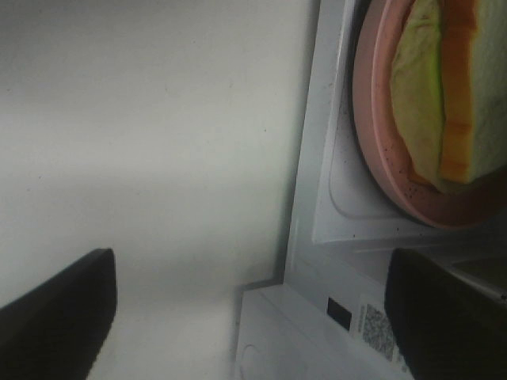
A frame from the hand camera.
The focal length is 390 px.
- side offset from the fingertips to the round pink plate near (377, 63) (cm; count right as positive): +8.1
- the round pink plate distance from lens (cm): 24.9
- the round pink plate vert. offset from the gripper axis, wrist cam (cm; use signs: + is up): +4.8
